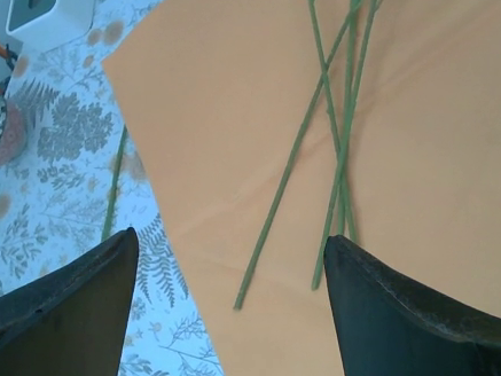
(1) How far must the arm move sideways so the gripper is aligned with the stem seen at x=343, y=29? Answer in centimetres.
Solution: That's 10.2 centimetres to the right.
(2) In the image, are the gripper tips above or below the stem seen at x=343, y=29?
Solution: The gripper tips appear below the stem seen at x=343, y=29 in the image.
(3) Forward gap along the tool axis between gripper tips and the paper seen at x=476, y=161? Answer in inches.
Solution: Approximately 6.2 inches.
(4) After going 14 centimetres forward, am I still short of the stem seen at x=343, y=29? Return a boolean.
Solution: true
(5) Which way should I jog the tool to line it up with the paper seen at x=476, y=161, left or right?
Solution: That's right.
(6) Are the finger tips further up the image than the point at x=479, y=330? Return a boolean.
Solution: True.
